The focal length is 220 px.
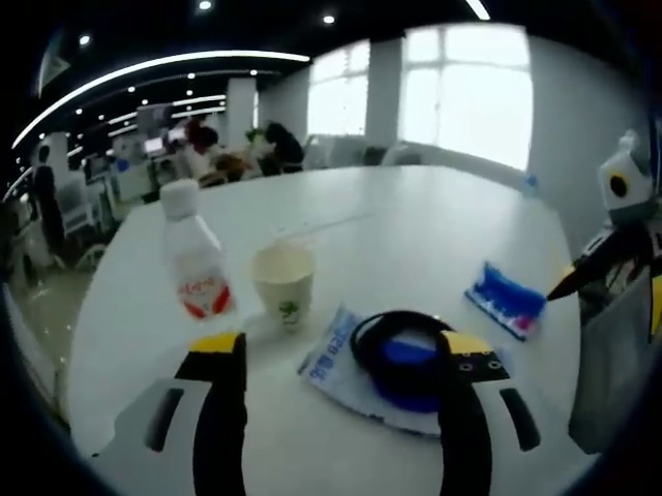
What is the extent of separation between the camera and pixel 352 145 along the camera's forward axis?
95.93 inches

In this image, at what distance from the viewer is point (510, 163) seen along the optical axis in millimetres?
1622

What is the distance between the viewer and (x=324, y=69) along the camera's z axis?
3193 millimetres

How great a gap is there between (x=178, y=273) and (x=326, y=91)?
427.0cm

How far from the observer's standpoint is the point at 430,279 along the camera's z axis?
326mm

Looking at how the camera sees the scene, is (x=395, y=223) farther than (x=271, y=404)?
Yes

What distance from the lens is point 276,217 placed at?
519mm

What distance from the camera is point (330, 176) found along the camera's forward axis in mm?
989

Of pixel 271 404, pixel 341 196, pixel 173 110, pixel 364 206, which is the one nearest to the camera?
pixel 271 404

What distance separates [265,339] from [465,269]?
1.136ft

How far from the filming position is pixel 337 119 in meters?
3.373

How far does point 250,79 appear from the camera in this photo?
4.010m

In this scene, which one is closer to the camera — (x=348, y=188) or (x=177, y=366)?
(x=177, y=366)

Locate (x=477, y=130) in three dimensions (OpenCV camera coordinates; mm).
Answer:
(1472, -1198, 1790)

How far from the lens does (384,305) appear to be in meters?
0.275

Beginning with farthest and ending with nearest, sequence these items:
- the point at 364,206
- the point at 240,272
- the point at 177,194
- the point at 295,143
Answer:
the point at 295,143 > the point at 364,206 > the point at 240,272 > the point at 177,194

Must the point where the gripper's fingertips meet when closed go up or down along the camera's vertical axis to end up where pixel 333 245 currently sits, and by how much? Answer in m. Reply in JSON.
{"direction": "up", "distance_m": 0.045}

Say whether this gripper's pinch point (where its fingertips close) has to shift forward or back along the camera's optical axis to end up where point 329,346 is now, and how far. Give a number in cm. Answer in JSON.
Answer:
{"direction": "forward", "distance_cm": 7.0}

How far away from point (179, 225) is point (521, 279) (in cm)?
52.2

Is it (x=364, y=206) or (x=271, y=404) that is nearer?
(x=271, y=404)

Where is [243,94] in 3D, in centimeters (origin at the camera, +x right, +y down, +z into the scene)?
(-236.4, -363.6, 411.3)

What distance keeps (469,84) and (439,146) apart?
0.888m

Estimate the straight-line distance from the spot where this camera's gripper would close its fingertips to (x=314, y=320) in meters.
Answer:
0.134

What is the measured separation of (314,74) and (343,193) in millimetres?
4182

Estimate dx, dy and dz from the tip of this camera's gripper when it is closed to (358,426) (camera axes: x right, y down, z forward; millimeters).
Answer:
(18, 104, 12)

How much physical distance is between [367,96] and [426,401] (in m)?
3.447

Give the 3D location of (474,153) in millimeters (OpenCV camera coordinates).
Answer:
(1457, -967, 1918)
